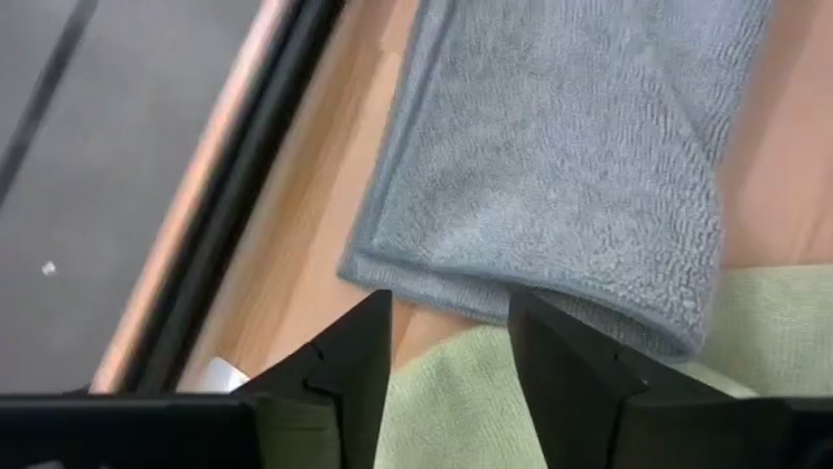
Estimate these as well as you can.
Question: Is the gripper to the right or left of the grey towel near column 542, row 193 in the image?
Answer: left

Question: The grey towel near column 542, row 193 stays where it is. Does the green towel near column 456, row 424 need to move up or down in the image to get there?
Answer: up

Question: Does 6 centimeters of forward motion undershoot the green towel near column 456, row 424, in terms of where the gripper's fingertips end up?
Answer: no

